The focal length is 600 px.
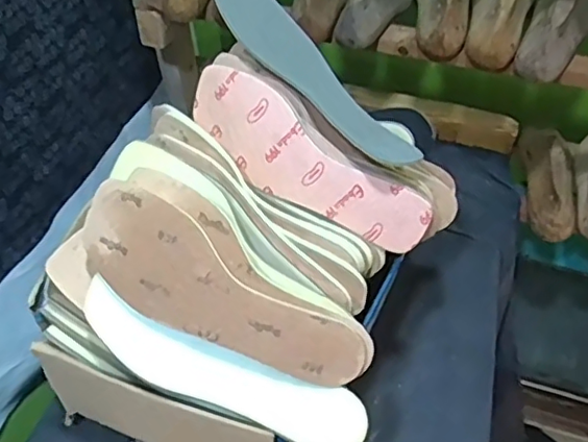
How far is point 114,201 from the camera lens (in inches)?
18.26

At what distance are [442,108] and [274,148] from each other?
0.516m

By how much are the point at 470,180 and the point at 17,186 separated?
62.2 cm

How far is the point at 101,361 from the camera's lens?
1.703ft

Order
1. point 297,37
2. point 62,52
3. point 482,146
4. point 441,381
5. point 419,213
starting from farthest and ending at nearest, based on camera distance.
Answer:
point 482,146 → point 62,52 → point 441,381 → point 297,37 → point 419,213

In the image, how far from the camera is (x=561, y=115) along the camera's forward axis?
113.2 cm

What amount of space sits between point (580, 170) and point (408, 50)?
345 millimetres

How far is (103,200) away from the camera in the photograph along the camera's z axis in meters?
0.470

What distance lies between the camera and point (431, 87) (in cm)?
119.8

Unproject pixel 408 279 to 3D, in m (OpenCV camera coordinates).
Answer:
(0.149, 0.077, 0.785)

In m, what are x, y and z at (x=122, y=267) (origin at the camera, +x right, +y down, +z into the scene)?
(-0.133, 0.036, 0.466)

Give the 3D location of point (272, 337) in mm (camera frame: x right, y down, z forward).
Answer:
(-16, 87, 449)

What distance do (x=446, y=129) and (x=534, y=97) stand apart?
292 mm

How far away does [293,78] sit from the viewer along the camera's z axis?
530mm

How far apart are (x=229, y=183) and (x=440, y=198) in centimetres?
20.9

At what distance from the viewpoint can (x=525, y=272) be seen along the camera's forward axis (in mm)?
1069

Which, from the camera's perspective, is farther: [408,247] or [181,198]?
[408,247]

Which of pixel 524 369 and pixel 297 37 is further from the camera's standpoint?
pixel 524 369

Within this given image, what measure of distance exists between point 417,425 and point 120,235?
1.217ft

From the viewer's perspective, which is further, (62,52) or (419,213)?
(62,52)

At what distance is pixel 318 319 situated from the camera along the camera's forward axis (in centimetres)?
44.7

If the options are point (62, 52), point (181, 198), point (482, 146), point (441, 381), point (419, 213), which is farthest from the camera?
point (482, 146)

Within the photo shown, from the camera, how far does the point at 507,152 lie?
92.1cm
